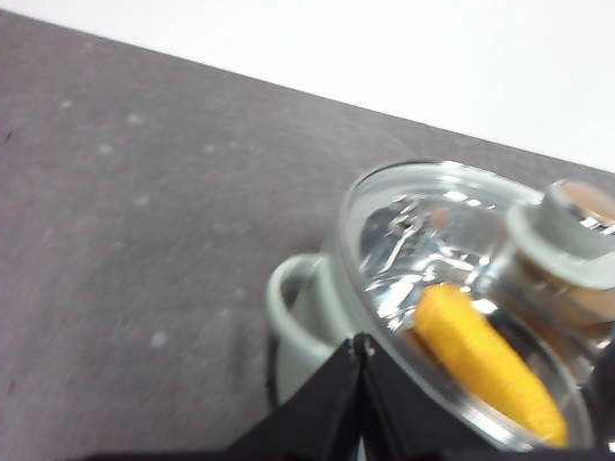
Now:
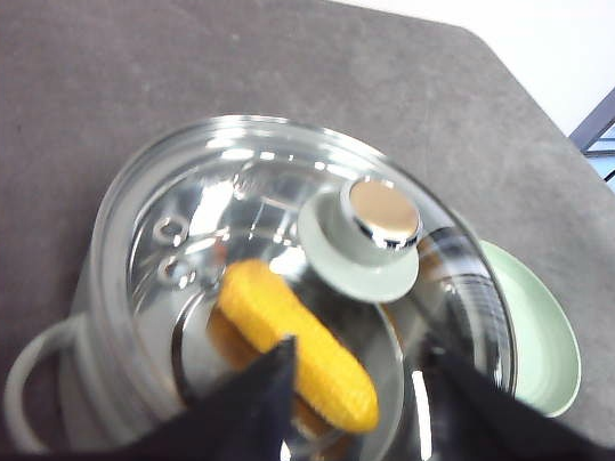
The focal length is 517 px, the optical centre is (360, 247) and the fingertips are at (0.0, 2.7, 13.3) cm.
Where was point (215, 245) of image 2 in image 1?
[416, 283]
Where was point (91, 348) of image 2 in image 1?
[331, 276]
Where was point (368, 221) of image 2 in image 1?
[580, 207]
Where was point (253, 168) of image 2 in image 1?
[460, 212]
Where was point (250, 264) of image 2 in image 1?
[446, 285]
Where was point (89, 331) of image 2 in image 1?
[331, 264]
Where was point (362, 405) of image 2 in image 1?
[550, 429]
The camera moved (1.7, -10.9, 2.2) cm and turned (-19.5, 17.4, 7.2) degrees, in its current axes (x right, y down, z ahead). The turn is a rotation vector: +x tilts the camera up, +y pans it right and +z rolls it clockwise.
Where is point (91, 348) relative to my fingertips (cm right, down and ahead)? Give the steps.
Match in image 1: (331, 276)
Lens distortion: small
With the camera's turn undone = (331, 276) rotated by (19.5, -17.4, -7.2) degrees = (152, 105)
Disparity in y = 105 − 348 = -243 px
Pixels from centre = 105 − 247 = -142 px
Depth = (focal length × move down − pixels from centre × move ahead) / disparity = (517 × (-10.9) − (-142) × 2.2) / (-243) = (-5635.3 − (-312.4)) / (-243) = -5322.9 / (-243) = 21.9 cm
Right of the camera = (x − centre x) × depth / focal length = (91 − 360) × 21.9 / 517 = -11.4 cm
Down from the camera = (y − centre y) × depth / focal length = (348 − 247) × 21.9 / 517 = 4.3 cm
Offset = (right, down, depth) − fingertips = (-11.4, 4.3, 21.9) − (0.0, 2.7, 13.3) = (-11.4, 1.6, 8.6) cm
Is that point where the fingertips would close? no
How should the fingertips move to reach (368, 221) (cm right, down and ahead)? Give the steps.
Match in image 1: (580, 207)
Lens distortion: small
With the camera's turn undone = (580, 207) rotated by (19.5, -17.4, -7.2) degrees = (404, 9)
Disparity in y = 9 − 221 = -212 px
Pixels from centre = 9 − 247 = -238 px
Depth = (focal length × move down − pixels from centre × move ahead) / disparity = (517 × (-10.9) − (-238) × 2.2) / (-212) = (-5635.3 − (-523.6)) / (-212) = -5111.7 / (-212) = 24.1 cm
Right of the camera = (x − centre x) × depth / focal length = (368 − 360) × 24.1 / 517 = 0.4 cm
Down from the camera = (y − centre y) × depth / focal length = (221 − 247) × 24.1 / 517 = -1.2 cm
Offset = (right, down, depth) − fingertips = (0.4, -1.2, 24.1) − (0.0, 2.7, 13.3) = (0.4, -3.9, 10.8) cm
Is that point where the fingertips would close? no
